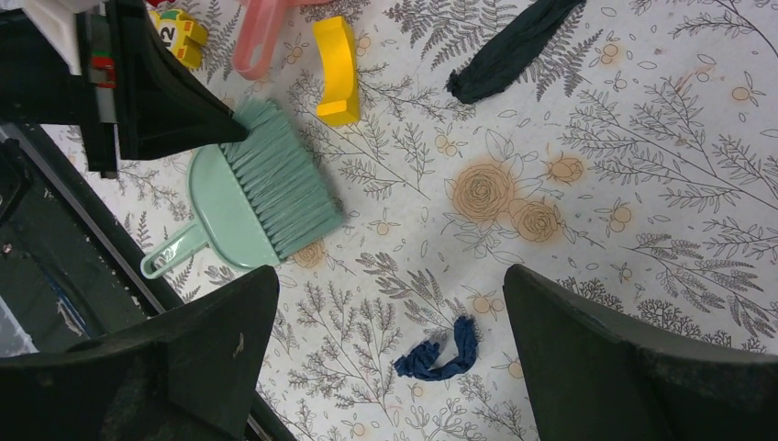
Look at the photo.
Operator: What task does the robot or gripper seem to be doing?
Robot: It seems to be sweeping up scraps from a table with a small brush and dustpan.
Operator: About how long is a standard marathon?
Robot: About 42 kilometres, or 26 miles.
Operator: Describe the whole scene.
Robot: A surface with a floral and leafy pattern is seen from above, with the dark fingers of a gripper at the bottom edge. A pale green dustpan and brush lie on the left below another black gripper or tool, and two dark pieces of cloth-like material lie on the surface. A yellow curved block, a pink object and a yellow toy-like item are near the top left.
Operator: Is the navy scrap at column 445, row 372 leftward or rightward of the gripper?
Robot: Easy: right.
